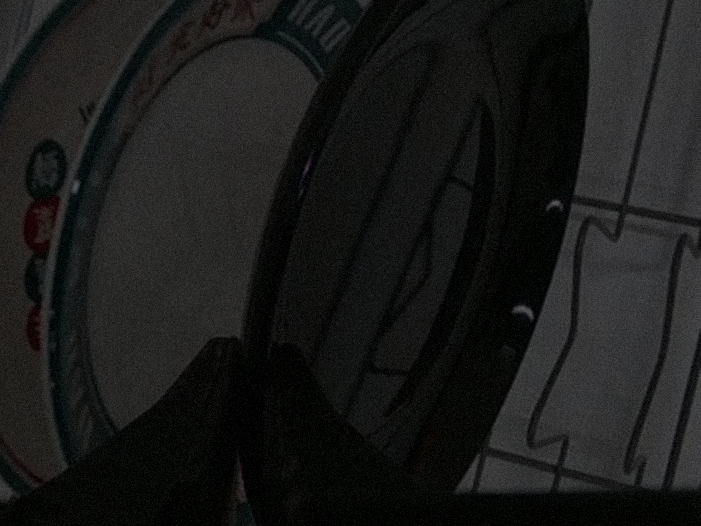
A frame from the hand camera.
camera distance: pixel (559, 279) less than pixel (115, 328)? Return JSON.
{"answer": false}
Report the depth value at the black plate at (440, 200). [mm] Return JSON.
{"answer_mm": 195}
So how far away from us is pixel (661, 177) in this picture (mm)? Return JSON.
{"answer_mm": 349}
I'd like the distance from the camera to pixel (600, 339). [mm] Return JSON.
{"answer_mm": 349}
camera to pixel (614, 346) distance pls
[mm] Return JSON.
{"answer_mm": 348}
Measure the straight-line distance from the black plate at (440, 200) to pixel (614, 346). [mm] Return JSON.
{"answer_mm": 185}
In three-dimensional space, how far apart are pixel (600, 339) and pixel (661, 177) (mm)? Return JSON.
{"answer_mm": 74}
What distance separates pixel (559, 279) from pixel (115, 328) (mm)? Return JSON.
{"answer_mm": 204}
